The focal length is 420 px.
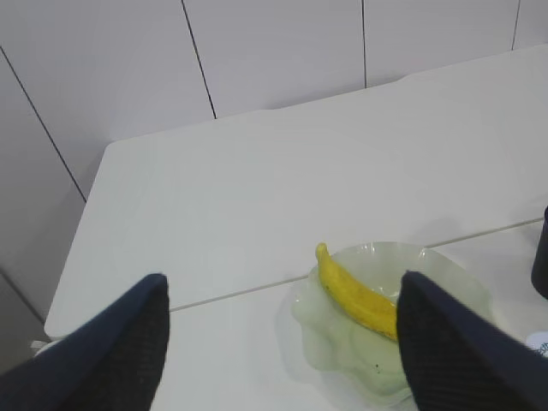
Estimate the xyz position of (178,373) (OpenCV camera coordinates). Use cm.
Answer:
(-11.7, 22.3, 51.8)

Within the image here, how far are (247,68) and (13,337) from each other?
1.083 meters

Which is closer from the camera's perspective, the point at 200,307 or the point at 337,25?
the point at 200,307

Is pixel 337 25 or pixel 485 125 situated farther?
pixel 337 25

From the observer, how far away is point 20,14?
0.892 m

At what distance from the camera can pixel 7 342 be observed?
49.99 inches

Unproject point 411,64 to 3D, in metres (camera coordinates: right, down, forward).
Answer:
(0.352, -0.326, 1.089)

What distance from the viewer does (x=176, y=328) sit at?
1.885 ft

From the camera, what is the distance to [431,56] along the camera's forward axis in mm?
1084

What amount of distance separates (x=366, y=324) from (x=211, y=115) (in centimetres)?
73.8

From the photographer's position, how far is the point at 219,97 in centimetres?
106.8

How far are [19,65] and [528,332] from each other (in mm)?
1078

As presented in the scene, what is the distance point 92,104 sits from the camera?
1.032m

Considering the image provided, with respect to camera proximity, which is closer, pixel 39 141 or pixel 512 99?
pixel 512 99

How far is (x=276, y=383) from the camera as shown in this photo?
48.7 cm

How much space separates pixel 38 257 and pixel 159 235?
0.733 m

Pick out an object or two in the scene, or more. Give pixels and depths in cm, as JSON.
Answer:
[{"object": "plate", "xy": [446, 279], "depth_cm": 51.1}]

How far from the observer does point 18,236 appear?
1218 mm
